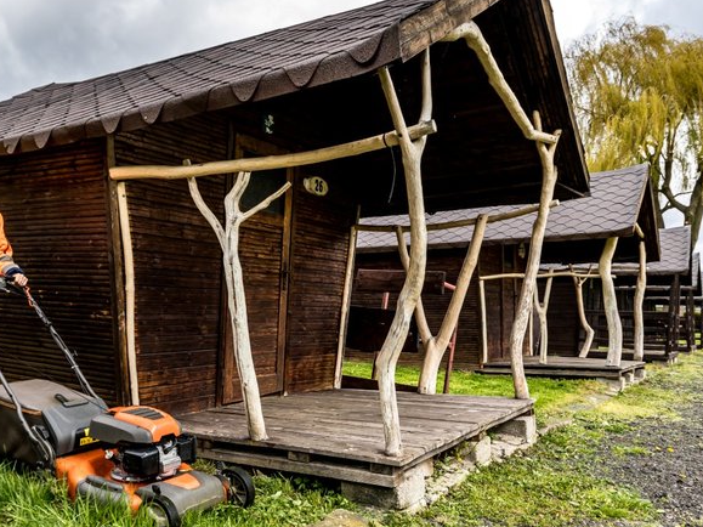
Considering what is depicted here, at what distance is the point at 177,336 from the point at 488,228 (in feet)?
24.9

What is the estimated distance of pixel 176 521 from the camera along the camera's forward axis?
2765 millimetres

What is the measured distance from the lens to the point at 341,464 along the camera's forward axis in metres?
3.64

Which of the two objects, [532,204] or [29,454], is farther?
[532,204]

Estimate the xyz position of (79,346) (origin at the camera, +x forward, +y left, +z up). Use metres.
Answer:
(4.48, 2.00, -0.61)

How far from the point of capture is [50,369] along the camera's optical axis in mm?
4680

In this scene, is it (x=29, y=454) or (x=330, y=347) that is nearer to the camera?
(x=29, y=454)

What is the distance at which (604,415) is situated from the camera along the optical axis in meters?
7.41

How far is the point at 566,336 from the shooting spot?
49.5 feet

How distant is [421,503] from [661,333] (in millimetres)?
16480

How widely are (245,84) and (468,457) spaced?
3204 millimetres

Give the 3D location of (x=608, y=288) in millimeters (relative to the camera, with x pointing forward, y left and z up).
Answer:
(10040, -4067, -387)

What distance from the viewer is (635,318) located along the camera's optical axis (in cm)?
1191

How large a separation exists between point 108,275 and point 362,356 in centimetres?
736

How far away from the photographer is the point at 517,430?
5663 millimetres

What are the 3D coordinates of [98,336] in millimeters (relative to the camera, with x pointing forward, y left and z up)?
(4381, 1816, -525)

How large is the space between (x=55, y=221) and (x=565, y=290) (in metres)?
12.9

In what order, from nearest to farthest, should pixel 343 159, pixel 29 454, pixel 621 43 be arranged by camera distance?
pixel 29 454
pixel 343 159
pixel 621 43

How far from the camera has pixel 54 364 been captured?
465 cm

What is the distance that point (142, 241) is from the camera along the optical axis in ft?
14.4

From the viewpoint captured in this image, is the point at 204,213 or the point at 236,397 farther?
the point at 236,397

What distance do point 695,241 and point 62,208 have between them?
901 inches

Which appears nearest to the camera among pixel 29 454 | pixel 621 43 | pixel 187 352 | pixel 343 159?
pixel 29 454
